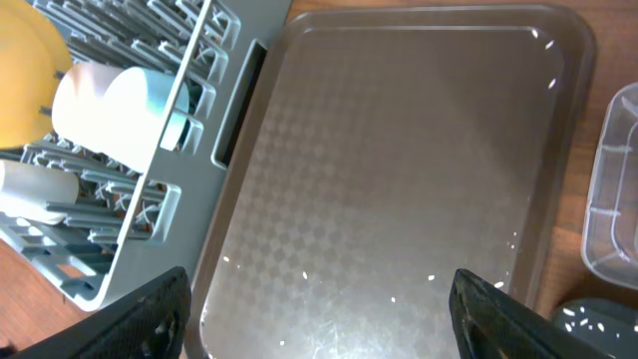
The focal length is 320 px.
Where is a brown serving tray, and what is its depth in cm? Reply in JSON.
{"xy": [395, 179], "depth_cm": 29.1}
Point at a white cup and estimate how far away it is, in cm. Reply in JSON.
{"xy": [34, 185], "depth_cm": 39.3}
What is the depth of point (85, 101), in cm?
37.4
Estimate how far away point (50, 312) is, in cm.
48.0
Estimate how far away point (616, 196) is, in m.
0.22
